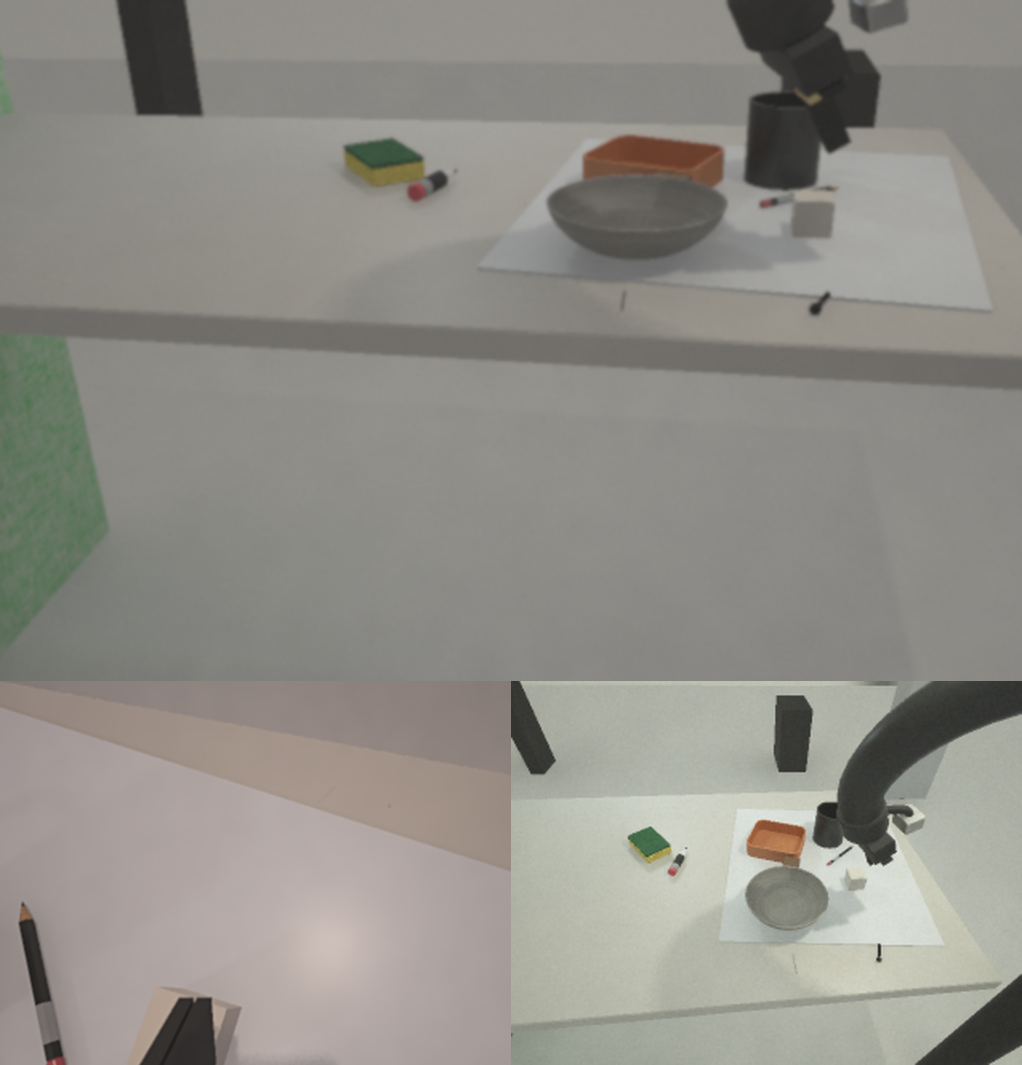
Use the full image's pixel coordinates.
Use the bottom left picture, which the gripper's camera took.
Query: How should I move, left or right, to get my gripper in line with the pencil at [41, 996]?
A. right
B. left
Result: B.
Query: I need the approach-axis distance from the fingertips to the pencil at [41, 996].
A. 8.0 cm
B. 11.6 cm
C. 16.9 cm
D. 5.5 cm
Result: A.
